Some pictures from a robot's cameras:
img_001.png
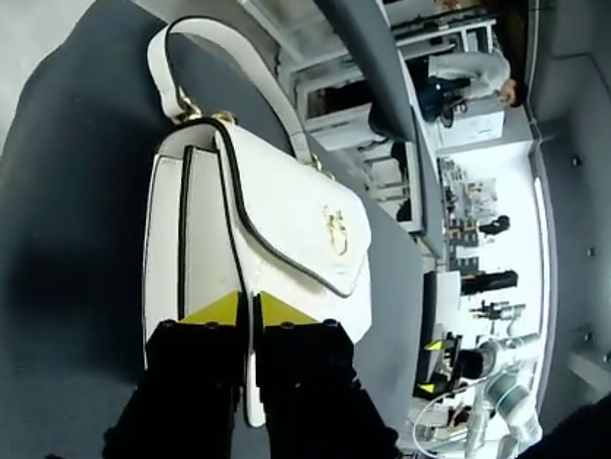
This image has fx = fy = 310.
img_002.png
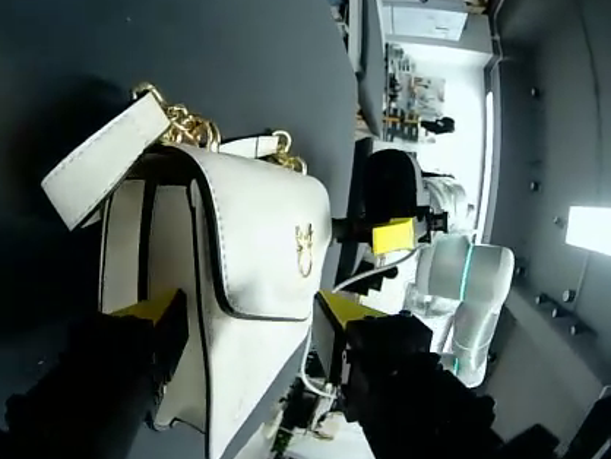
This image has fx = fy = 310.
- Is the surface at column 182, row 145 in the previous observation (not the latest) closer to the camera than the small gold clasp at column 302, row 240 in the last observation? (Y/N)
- Y
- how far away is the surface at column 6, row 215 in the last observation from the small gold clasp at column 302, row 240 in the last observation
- 15.8cm
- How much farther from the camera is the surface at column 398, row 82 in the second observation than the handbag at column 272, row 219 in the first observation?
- 504.8cm
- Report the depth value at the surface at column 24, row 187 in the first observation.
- 8.9cm
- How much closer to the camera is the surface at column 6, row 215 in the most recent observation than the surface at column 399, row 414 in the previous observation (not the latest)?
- 73.8cm
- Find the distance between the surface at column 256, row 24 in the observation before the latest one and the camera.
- 166.9cm
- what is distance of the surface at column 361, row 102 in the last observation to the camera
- 131.8cm
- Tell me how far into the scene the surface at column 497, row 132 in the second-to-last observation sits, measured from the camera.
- 447.2cm
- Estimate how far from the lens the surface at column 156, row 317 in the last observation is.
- 8.2cm
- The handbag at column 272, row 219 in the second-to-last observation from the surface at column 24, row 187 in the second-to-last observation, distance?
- 11.0cm
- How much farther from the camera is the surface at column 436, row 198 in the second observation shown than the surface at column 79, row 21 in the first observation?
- 28.8cm
